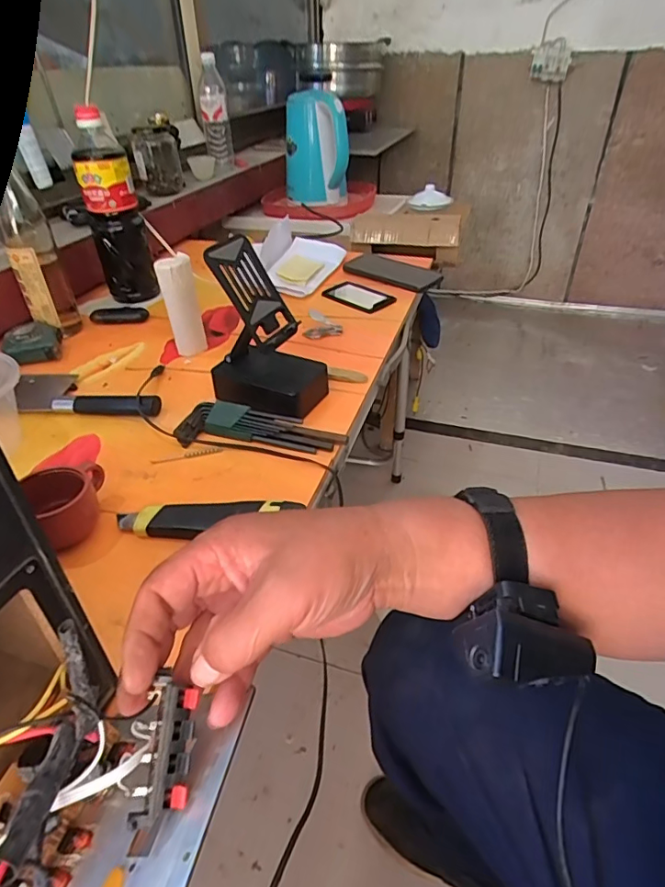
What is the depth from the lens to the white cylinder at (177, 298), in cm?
67.1
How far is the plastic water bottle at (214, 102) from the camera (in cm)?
117.3
